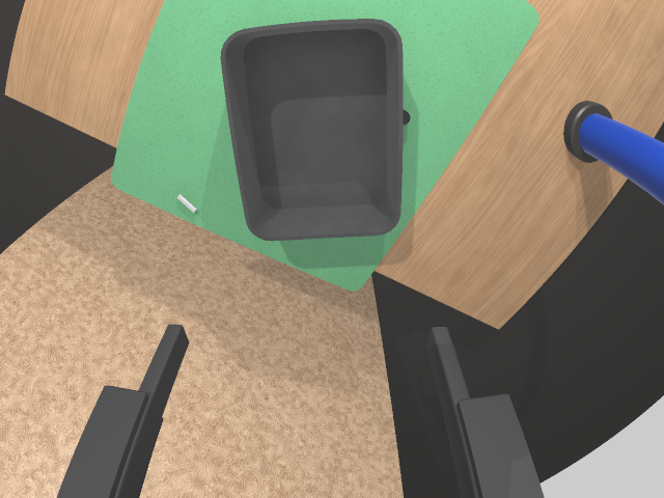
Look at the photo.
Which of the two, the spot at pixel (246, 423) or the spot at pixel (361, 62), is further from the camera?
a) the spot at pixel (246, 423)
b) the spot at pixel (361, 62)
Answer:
a)
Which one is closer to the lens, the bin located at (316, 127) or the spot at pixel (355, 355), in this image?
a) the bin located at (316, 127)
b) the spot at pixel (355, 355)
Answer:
a)
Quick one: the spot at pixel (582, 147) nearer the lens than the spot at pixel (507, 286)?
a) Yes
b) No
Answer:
a)
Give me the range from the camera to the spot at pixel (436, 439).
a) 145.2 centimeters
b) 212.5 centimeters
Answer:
b)
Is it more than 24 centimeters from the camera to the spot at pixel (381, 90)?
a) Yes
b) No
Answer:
a)
